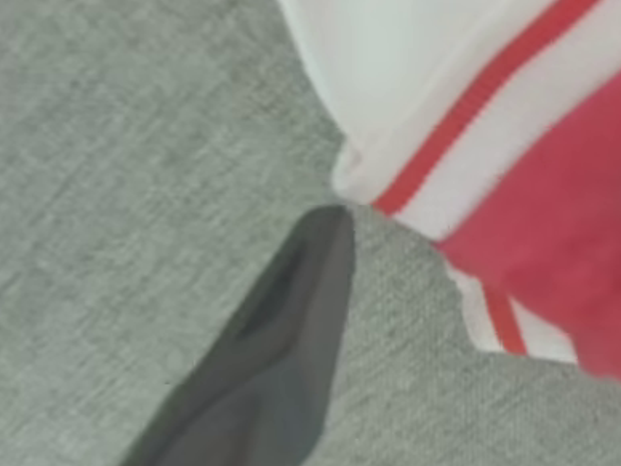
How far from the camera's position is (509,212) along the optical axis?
112 mm

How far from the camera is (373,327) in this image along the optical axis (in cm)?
13.0

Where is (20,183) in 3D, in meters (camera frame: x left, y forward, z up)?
(0.042, 0.135, 0.008)

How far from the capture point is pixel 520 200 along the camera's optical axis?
111 millimetres

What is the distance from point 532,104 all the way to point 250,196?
0.045 m

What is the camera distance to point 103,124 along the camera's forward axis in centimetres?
12.7

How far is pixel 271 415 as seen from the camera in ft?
0.271

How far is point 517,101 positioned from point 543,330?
0.039 metres

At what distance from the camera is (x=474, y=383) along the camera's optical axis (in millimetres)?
132

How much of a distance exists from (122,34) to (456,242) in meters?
0.055

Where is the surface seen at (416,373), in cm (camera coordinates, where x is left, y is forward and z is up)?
(-1.8, 13.3, -2.3)

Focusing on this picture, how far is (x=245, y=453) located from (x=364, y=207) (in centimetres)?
4.9

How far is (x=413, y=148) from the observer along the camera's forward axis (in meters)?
0.111

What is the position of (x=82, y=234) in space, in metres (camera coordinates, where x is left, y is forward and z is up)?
(0.034, 0.137, 0.000)

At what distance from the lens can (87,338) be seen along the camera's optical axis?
0.147 metres

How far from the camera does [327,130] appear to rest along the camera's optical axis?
4.59 inches

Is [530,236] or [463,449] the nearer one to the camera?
[530,236]

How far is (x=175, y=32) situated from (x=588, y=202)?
0.206 ft

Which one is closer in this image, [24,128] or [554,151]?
[554,151]

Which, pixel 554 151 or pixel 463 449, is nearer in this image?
pixel 554 151
